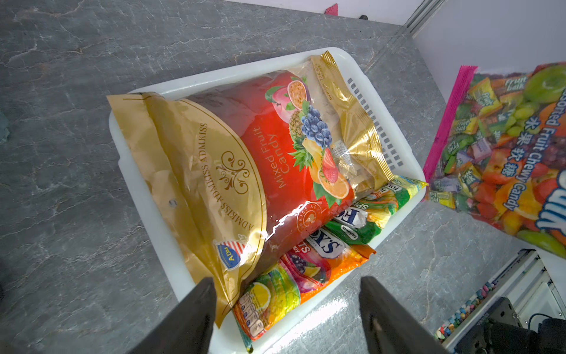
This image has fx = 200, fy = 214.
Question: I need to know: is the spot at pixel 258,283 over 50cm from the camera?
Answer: No

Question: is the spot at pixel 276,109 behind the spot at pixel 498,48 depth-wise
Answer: No

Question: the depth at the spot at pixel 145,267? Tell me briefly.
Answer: Roughly 24.7cm from the viewpoint.

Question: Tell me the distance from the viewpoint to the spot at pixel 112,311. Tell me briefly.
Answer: Roughly 22.5cm.

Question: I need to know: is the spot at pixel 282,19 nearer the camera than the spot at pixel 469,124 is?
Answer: No

